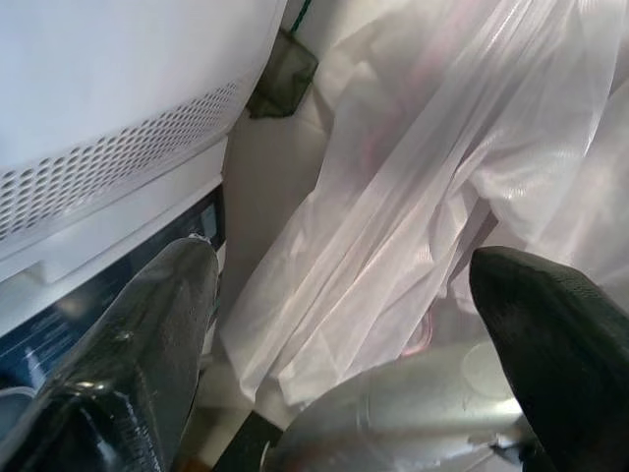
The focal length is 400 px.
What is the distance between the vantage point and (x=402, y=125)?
0.391 m

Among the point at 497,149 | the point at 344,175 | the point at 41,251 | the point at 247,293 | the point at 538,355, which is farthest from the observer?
the point at 247,293

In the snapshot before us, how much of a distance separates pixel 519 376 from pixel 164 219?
13.30 inches

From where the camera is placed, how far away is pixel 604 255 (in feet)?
1.153

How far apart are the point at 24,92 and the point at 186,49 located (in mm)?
104

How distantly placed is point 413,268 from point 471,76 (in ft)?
0.636

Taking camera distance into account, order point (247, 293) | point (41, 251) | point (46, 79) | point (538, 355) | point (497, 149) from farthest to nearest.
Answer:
point (247, 293) → point (497, 149) → point (41, 251) → point (46, 79) → point (538, 355)

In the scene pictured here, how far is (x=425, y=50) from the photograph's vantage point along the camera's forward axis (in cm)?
36.2

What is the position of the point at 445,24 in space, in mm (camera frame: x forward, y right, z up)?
(346, 112, 183)

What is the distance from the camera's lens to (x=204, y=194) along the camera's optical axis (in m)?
0.426

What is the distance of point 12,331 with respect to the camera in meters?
0.251

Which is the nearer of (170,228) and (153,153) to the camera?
(153,153)

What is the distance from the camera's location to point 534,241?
346 mm

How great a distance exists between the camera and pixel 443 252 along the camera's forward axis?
401 mm

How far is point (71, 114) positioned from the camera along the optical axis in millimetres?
176

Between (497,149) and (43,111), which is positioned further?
(497,149)

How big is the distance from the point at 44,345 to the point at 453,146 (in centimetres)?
36.0

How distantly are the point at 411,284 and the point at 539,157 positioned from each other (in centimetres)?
17.9

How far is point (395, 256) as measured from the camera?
421 millimetres

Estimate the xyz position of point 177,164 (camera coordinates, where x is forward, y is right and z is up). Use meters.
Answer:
(0.343, -0.121, 0.059)

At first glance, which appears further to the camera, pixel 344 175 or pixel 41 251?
pixel 344 175

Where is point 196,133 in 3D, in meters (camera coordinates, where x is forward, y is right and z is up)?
(0.331, -0.101, 0.084)

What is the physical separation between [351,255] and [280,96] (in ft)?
0.696
